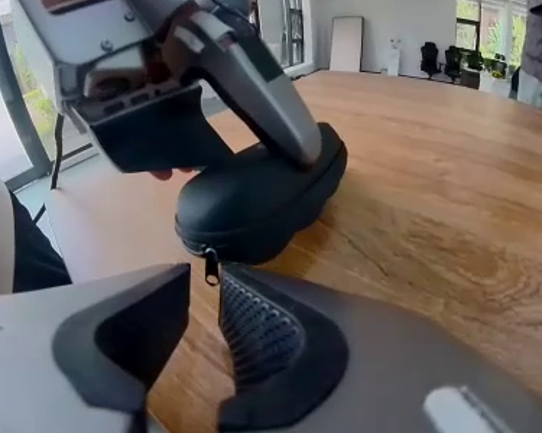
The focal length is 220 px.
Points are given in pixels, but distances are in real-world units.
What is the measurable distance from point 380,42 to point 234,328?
20.634 ft

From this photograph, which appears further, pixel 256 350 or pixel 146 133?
pixel 146 133

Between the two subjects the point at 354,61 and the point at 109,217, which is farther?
the point at 354,61

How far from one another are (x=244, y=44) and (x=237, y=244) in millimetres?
114

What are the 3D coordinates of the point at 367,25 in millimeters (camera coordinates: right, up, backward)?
(2639, 4199, -3951)

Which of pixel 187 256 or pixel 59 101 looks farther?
pixel 187 256

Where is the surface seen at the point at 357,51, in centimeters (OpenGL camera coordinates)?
(238.4, 378.2, -442.2)

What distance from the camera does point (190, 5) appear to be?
79 millimetres

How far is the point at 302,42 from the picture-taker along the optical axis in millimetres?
4490

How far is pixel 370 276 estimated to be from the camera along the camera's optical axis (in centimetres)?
15.5

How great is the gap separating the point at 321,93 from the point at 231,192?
483 millimetres

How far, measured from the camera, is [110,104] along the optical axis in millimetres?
102

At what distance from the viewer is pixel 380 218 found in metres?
0.19

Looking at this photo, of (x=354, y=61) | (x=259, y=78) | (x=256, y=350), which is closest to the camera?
(x=256, y=350)

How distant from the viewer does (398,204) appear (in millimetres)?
204

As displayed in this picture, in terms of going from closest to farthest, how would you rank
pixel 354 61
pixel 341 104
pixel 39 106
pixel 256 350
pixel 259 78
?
1. pixel 256 350
2. pixel 259 78
3. pixel 341 104
4. pixel 39 106
5. pixel 354 61

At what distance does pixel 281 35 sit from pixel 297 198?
531.7 cm

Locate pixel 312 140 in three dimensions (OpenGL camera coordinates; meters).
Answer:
(0.027, 0.044, -0.129)

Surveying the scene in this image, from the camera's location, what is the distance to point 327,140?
161 mm

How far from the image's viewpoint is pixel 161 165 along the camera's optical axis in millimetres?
132

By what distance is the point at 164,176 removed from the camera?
0.14 meters

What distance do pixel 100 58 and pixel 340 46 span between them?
6.31m

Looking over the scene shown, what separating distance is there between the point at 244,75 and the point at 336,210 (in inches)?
5.47
